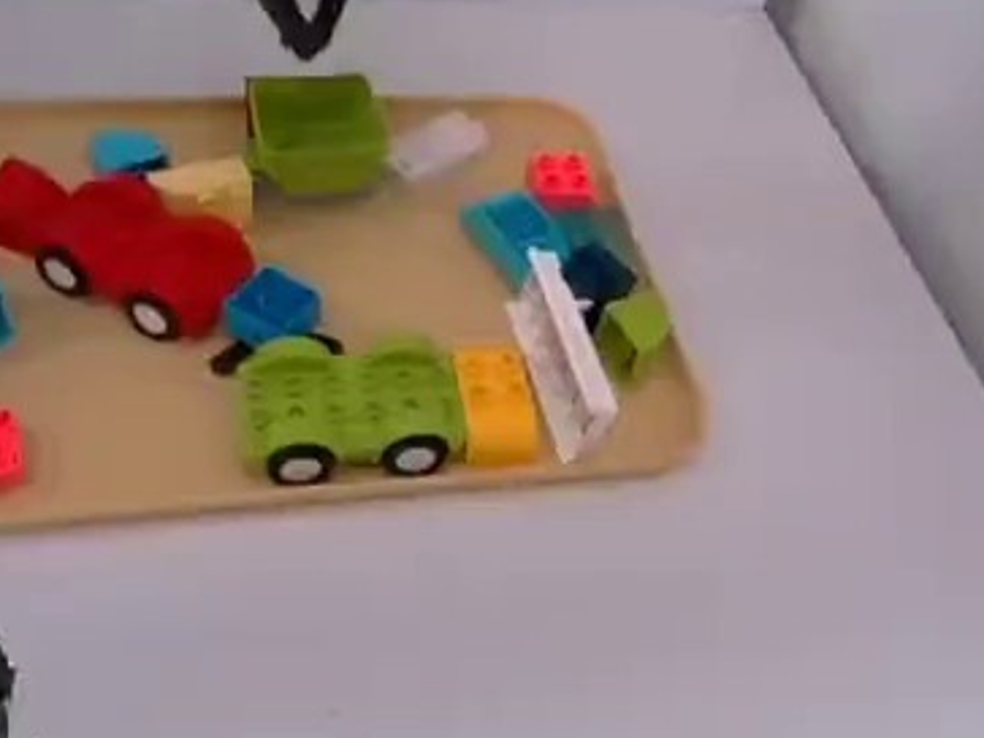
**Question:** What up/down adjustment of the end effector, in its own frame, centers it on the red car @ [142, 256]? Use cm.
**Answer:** down: 12.7

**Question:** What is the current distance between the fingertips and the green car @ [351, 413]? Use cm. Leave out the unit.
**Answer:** 36.4

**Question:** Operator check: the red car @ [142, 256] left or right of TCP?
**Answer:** left

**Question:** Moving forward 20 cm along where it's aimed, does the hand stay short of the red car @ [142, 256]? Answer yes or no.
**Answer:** Yes.

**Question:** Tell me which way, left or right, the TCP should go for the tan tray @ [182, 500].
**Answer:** left

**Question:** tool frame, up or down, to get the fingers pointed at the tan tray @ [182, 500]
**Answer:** down

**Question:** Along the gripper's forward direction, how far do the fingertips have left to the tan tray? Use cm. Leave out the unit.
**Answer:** 27.9

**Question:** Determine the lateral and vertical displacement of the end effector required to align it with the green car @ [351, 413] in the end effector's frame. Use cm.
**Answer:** left: 7.0; down: 17.4

